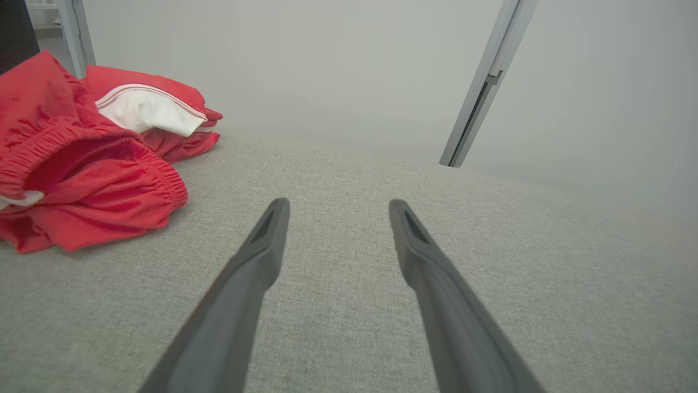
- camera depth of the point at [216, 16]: 61.1 centimetres
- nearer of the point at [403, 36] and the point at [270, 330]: the point at [270, 330]
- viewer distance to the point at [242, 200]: 26.4 centimetres
